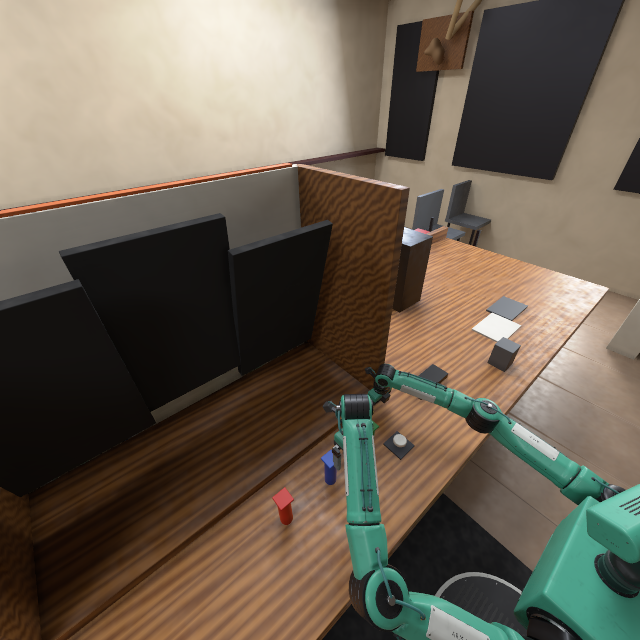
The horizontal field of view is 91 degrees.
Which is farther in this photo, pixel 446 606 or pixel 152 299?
pixel 152 299

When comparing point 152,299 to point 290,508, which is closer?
point 152,299

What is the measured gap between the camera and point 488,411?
1088 millimetres

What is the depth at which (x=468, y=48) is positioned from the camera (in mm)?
4079

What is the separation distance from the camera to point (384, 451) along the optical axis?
125.0 cm

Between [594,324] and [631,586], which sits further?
[594,324]

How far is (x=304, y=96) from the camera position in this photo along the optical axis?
14.432ft

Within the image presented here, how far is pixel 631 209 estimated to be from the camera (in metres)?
3.519

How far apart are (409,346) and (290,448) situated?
2.913 ft

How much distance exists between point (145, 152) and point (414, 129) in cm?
392.6

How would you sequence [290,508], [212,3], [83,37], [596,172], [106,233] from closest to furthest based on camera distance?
[106,233] < [290,508] < [83,37] < [212,3] < [596,172]

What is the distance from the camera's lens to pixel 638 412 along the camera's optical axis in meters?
2.488

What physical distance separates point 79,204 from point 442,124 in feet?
17.306

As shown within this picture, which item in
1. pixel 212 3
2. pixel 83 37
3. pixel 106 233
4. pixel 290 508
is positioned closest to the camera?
pixel 106 233

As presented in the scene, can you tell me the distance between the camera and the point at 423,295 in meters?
2.185

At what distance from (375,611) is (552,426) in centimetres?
248.5

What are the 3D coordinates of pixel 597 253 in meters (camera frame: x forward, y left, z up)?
(3.901, -3.456, 0.828)

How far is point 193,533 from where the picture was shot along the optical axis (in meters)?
0.993

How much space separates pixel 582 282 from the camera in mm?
2292

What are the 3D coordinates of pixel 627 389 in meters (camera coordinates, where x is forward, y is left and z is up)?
(2.677, -2.629, -0.594)

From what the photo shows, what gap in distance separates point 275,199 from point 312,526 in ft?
3.864

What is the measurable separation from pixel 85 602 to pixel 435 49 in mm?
5741

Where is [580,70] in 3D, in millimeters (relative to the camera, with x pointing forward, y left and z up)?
(3349, -2786, 2668)
